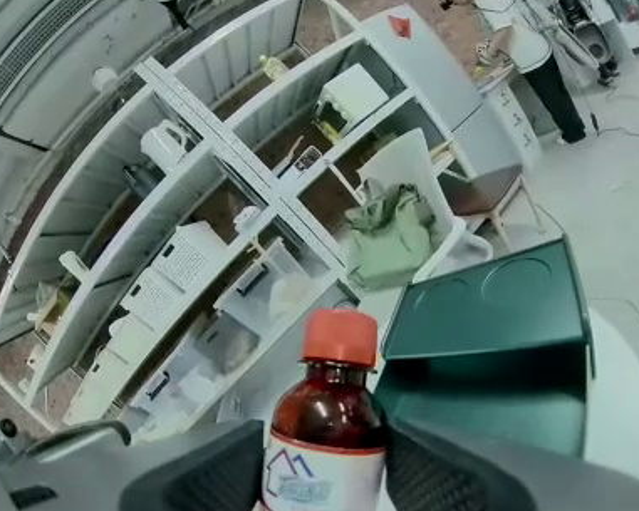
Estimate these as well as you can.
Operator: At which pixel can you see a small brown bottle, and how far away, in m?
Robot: (321, 483), 0.067 metres
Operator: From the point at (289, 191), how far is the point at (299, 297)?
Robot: Approximately 0.494 metres.
